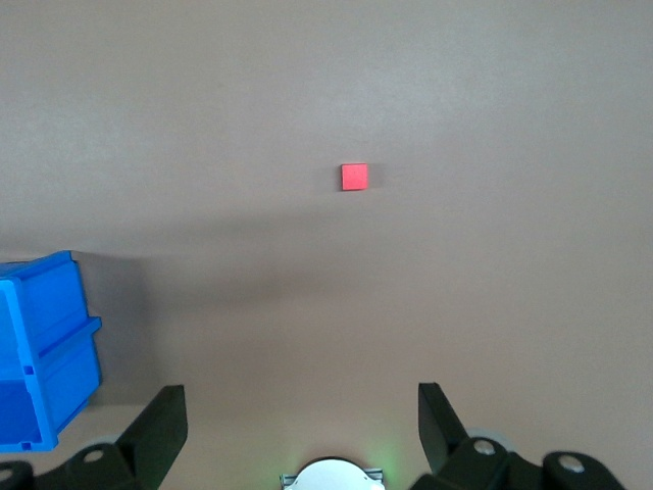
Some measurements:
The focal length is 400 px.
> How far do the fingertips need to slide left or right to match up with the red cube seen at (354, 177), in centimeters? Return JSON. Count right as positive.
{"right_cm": 5.1}
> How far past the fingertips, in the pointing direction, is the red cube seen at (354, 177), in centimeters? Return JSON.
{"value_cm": 41.0}
